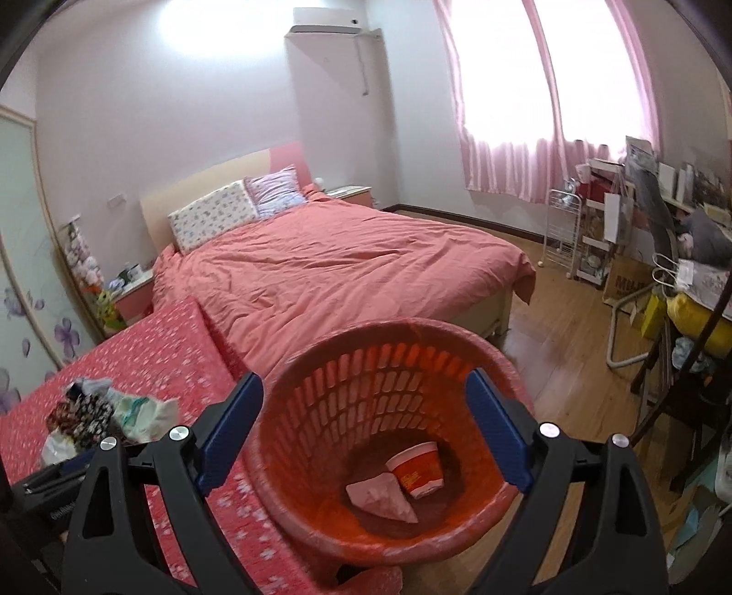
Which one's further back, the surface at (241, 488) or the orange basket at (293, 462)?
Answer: orange basket at (293, 462)
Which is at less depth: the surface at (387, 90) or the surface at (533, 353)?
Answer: surface at (533, 353)
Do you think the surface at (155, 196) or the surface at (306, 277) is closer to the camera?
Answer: surface at (306, 277)
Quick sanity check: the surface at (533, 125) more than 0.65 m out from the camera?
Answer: yes
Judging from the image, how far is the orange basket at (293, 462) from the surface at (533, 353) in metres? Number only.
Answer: 1.20
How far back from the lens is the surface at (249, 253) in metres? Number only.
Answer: 1.41
